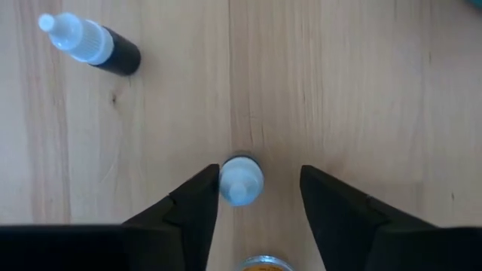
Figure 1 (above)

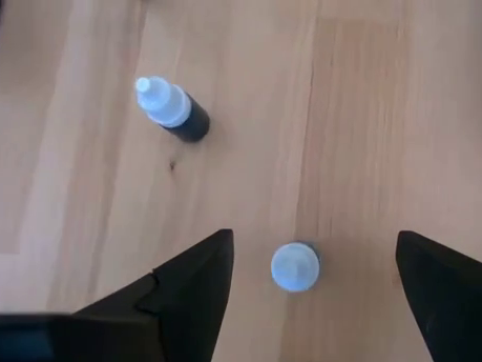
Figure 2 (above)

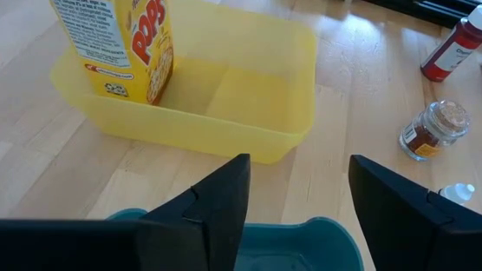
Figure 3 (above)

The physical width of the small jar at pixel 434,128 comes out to 3.7 cm.
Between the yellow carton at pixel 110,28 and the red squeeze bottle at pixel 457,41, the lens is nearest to the yellow carton.
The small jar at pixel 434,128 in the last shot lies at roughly 25.6 cm from the camera.
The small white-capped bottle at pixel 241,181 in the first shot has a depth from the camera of 9.0 cm.
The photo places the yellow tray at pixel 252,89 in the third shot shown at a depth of 29.9 cm.
